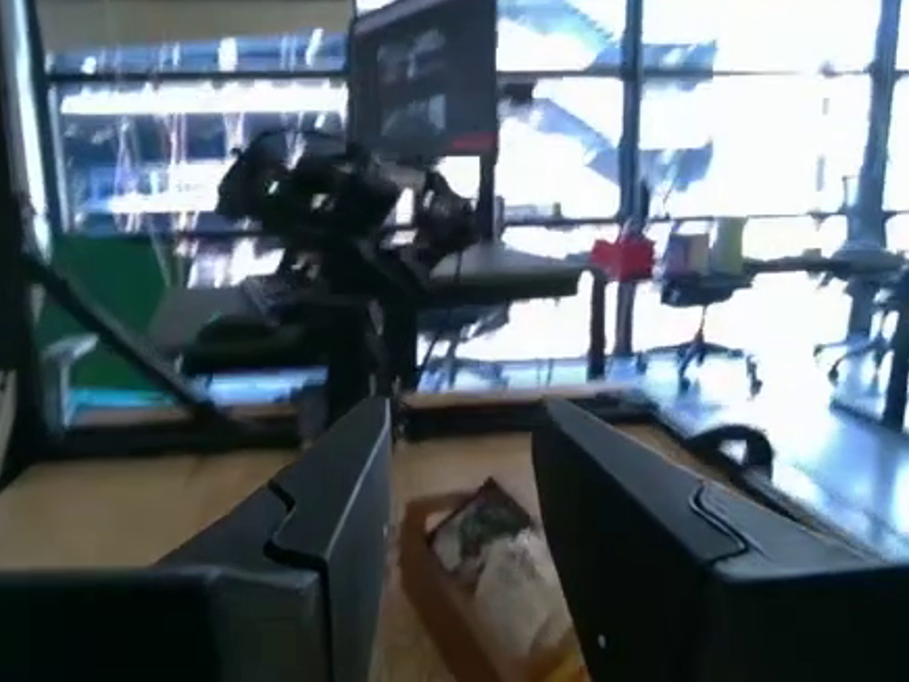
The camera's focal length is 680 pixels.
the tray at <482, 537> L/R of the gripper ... right
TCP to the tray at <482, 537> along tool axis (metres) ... 0.276
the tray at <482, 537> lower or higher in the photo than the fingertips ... lower
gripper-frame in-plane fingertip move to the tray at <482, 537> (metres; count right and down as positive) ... (0.037, 0.248)
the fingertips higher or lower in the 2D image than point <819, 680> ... higher
